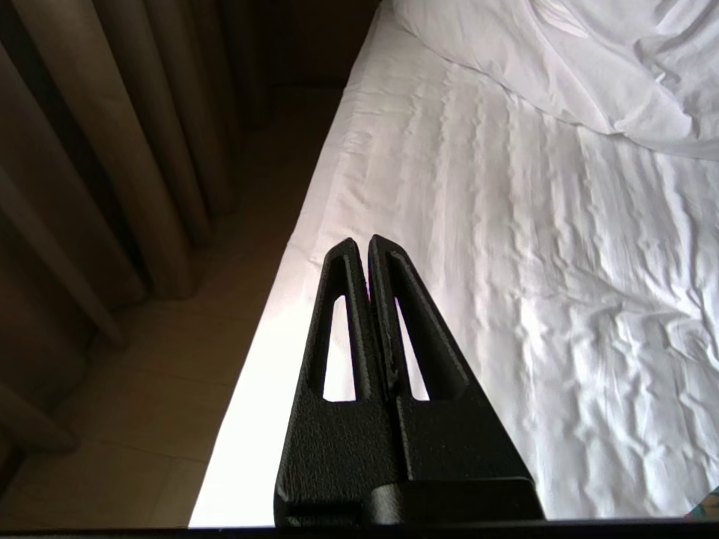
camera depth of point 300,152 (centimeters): 181.7
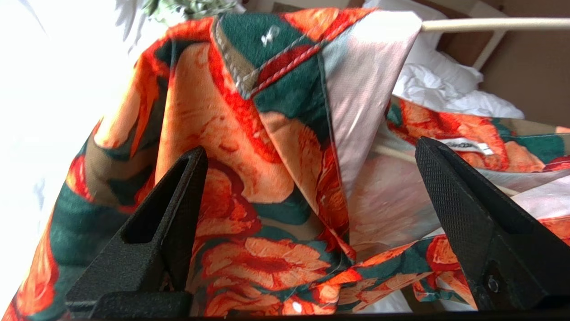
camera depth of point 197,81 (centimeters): 11.0
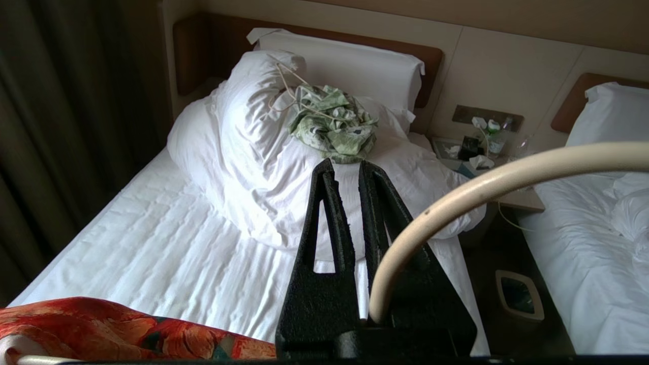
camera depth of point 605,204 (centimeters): 137.6
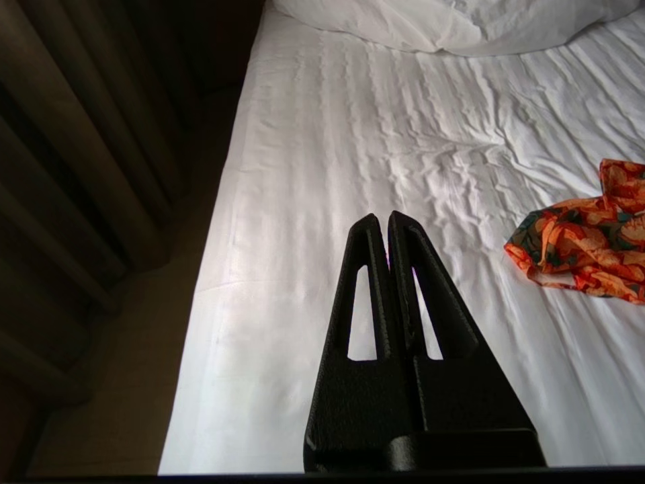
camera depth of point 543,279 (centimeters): 62.7
